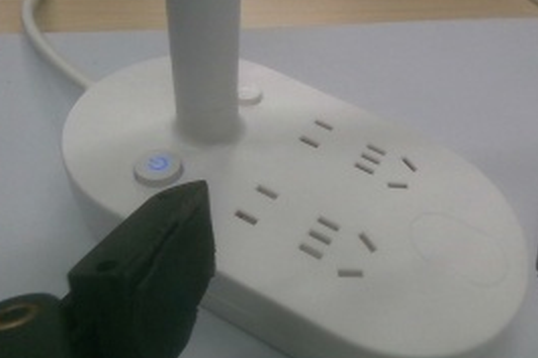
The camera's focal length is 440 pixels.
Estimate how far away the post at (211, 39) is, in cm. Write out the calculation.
Actual size ≈ 2.1 cm
Opposite edges: (170, 39), (239, 39)
Size in the image = 239 − 170 = 69 px
Depth = focal length × actual size / size in the image = 440 × 2.1 / 69 = 13.4 cm
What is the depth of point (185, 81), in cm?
14.5
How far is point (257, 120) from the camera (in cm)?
17.7
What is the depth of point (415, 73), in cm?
27.6
